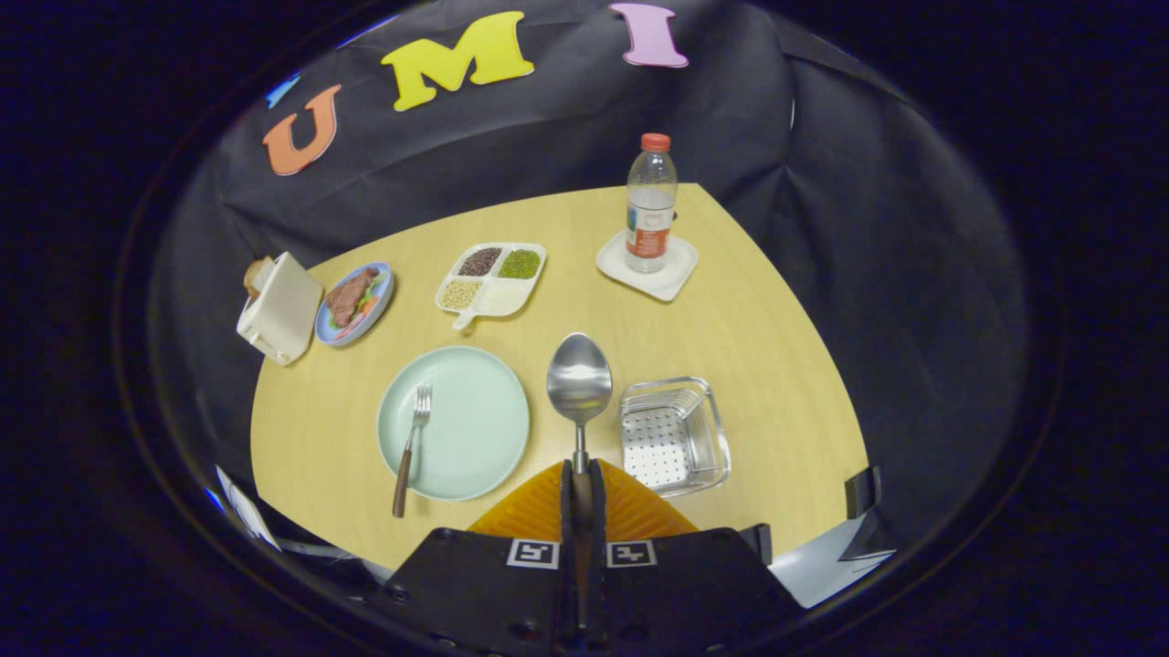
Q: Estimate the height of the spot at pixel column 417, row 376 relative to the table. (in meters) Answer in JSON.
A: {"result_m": 0.017}
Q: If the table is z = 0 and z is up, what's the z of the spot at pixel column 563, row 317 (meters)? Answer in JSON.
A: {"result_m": 0.000}
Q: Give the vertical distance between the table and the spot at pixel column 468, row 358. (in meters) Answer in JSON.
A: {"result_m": 0.019}
